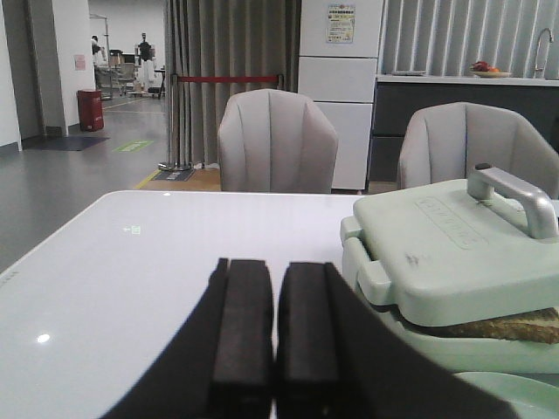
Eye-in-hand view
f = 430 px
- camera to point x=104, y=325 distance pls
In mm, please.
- 453 mm
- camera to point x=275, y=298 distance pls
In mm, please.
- 510 mm
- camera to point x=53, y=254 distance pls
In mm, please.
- 610 mm
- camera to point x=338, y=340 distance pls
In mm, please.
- 83 mm
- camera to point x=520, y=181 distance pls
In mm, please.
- 429 mm
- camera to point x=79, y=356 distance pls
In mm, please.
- 405 mm
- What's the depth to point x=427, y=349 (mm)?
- 355 mm
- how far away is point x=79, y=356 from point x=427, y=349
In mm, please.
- 315 mm
